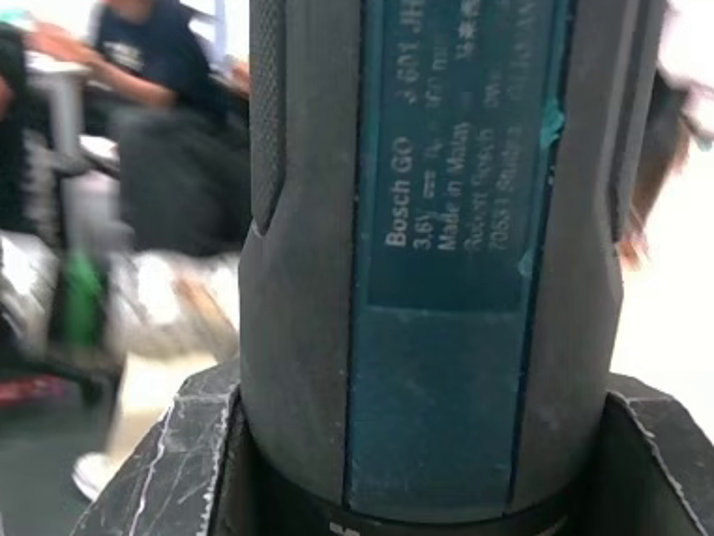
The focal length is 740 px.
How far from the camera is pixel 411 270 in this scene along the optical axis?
60mm

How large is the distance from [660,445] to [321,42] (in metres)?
0.05

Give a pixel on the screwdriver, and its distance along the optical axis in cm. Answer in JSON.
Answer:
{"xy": [445, 225], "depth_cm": 5.9}

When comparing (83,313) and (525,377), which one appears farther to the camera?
(83,313)

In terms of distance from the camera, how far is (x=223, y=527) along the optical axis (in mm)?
61

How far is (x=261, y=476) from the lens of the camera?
7.4 cm

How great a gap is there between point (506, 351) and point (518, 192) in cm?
1.4

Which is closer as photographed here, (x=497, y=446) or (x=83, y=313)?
(x=497, y=446)

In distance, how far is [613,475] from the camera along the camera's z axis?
0.07m

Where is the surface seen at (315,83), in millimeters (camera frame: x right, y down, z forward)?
(-3, -15, 59)

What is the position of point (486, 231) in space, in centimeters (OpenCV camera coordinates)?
(1.0, -0.3, 5.9)

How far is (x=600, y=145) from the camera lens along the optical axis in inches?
2.38

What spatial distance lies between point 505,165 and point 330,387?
2.4cm

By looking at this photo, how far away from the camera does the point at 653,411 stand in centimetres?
7.1

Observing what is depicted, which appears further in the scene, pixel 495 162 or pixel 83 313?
pixel 83 313

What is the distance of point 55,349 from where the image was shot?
1.115ft

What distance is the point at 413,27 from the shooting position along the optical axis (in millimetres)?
56
